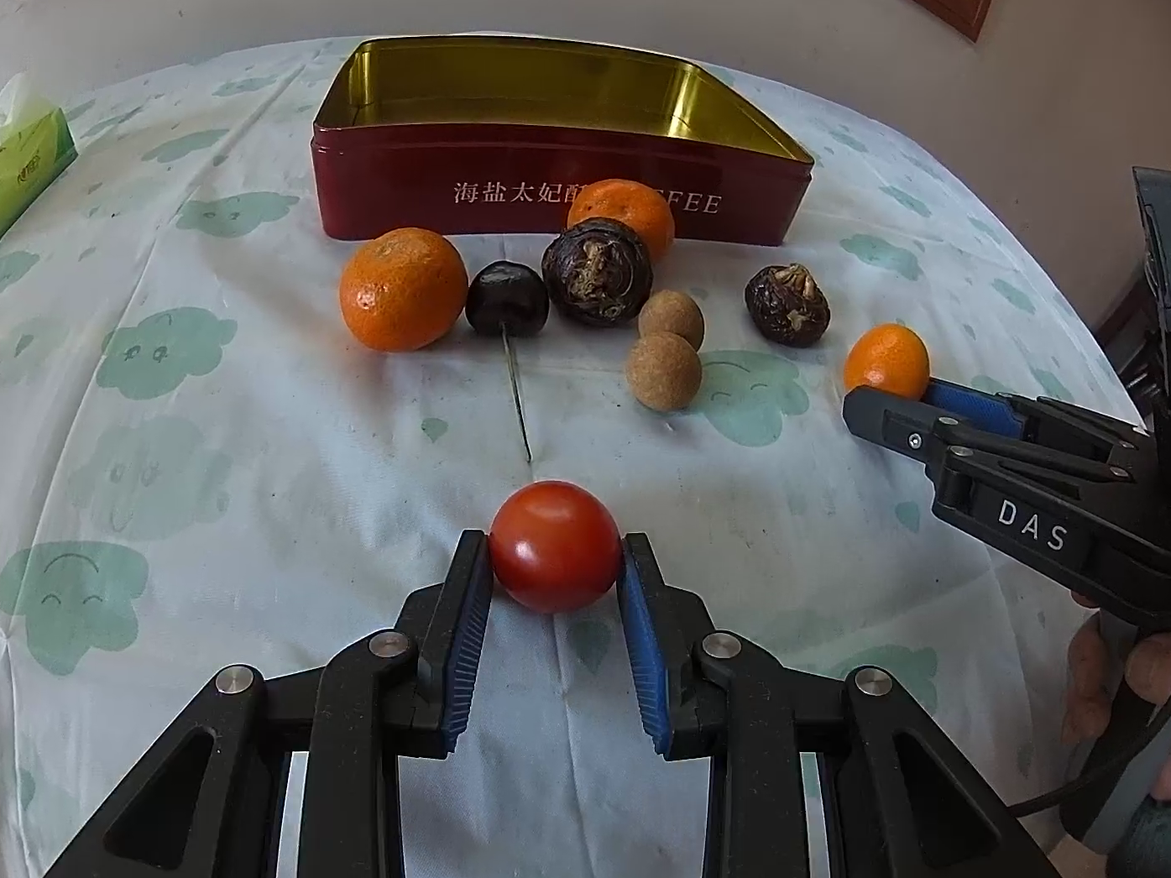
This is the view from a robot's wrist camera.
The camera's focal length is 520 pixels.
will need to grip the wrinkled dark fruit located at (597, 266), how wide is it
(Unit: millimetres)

about 36 millimeters

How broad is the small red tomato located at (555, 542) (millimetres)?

about 27 millimeters

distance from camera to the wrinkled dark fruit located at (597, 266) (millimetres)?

about 162 millimeters

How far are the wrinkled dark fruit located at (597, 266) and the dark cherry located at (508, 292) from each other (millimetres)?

about 30 millimeters

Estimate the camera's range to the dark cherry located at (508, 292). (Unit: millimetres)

about 163 millimeters

